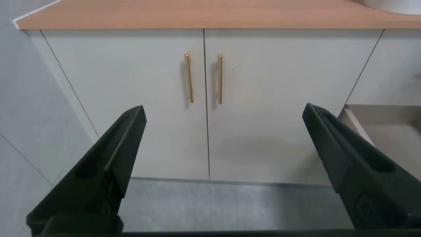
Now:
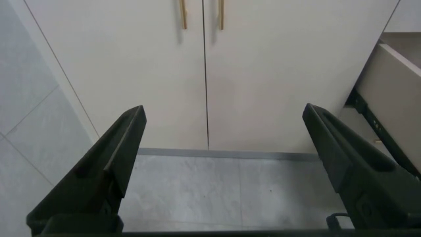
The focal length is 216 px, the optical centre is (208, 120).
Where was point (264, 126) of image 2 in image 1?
[256, 164]
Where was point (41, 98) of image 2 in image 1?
[74, 147]
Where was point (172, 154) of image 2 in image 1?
[178, 180]
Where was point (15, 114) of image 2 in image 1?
[57, 165]
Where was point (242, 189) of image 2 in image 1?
[238, 214]
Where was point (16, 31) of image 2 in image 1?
[59, 100]
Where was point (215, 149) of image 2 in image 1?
[215, 179]
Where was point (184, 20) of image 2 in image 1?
[191, 95]
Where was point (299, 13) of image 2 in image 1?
[281, 91]
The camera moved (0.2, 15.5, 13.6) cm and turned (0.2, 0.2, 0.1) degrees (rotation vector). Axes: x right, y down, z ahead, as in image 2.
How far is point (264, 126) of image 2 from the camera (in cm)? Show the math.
In image 1: (256, 164)
Lens distortion: small
With the camera's turn undone = (256, 164) rotated by (-0.2, -0.2, -0.1) degrees = (255, 165)
Shift in y = 165 - 126 = 39 px
Pixels from centre = 165 - 120 = 45 px
Depth = (focal length * move down - pixels from centre * move ahead) / shift = (216 * 15.5 - 45 * 13.6) / 39 = (3348 - 612) / 39 = 2736 / 39 = 70.2 cm
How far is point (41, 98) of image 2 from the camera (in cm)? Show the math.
In image 1: (74, 147)
Lens distortion: small
With the camera's turn undone = (74, 147) rotated by (-0.2, -0.2, -0.1) degrees = (73, 148)
Shift in y = 148 - 98 = 50 px
Pixels from centre = 148 - 120 = 28 px
Depth = (focal length * move down - pixels from centre * move ahead) / shift = (216 * 15.5 - 28 * 13.6) / 50 = (3348 - 380.8) / 50 = 2967.2 / 50 = 59.3 cm
